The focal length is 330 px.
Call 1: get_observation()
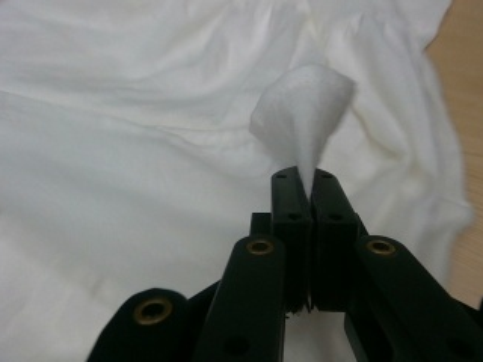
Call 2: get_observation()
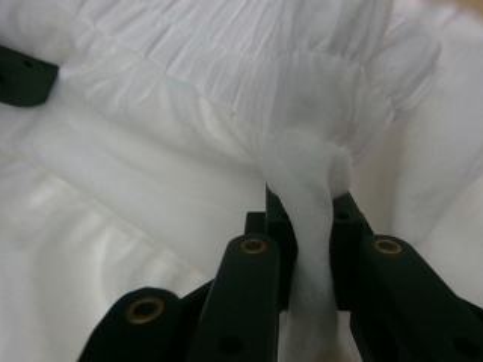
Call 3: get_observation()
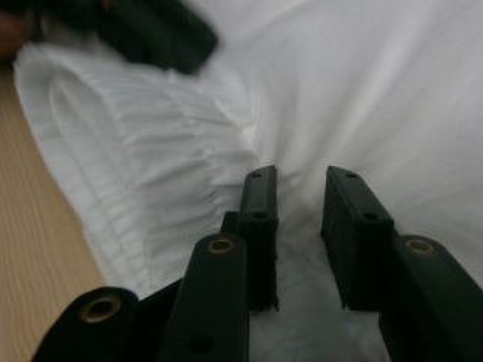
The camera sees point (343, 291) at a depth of 8 centimeters.
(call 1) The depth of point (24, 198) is 23 centimeters.
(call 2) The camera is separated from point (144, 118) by 18 centimeters.
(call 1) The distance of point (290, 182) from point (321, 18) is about 25 centimeters.
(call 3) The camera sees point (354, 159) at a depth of 16 centimeters.
